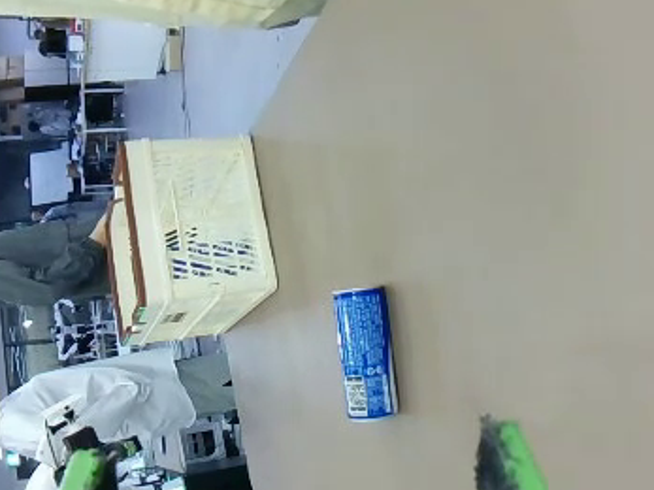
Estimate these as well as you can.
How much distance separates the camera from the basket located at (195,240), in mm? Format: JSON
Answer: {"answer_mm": 955}
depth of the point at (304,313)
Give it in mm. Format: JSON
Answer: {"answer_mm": 898}
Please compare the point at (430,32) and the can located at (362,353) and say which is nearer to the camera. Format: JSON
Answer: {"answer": "point at (430,32)"}
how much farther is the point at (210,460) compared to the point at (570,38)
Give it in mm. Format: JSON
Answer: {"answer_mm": 2783}
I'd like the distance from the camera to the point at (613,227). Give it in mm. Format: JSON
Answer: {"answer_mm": 397}
